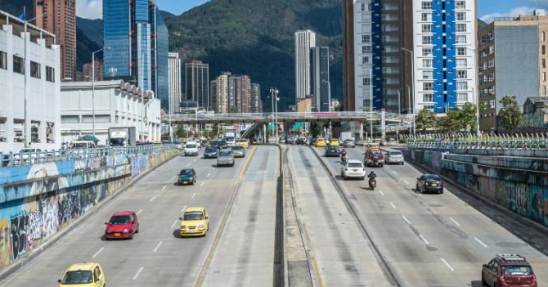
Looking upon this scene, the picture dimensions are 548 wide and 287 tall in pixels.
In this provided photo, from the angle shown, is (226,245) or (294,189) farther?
(294,189)

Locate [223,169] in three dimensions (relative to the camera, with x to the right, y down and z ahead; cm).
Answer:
(-512, 266, 7579)

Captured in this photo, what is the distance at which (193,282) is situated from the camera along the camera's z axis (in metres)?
33.1

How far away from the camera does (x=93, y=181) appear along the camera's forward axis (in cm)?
5274

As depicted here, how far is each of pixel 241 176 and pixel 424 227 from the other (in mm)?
27397

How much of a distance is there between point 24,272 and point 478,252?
2261 cm

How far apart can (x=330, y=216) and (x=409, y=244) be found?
369 inches

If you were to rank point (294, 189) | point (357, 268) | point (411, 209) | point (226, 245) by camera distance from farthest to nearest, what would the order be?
point (294, 189) > point (411, 209) > point (226, 245) > point (357, 268)

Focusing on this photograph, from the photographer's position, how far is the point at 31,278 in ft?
115

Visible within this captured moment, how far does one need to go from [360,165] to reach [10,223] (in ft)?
120

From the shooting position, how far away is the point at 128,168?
6499cm

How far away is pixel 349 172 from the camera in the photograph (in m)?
66.4

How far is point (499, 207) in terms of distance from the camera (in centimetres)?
5092

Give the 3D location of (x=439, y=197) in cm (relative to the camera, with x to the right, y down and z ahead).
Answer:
(1256, 409, 5632)

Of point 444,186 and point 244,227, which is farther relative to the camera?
point 444,186

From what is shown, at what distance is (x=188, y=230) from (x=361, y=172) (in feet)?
88.9

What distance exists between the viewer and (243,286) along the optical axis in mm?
32301

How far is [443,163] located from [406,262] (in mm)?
33218

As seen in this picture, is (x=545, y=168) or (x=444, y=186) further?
(x=444, y=186)

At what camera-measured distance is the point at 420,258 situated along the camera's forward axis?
36.6 metres

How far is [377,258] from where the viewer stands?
36686 millimetres

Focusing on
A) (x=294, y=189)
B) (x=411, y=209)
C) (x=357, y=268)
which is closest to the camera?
(x=357, y=268)

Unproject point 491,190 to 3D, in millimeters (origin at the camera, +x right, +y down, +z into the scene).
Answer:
(15675, 3362, 53542)
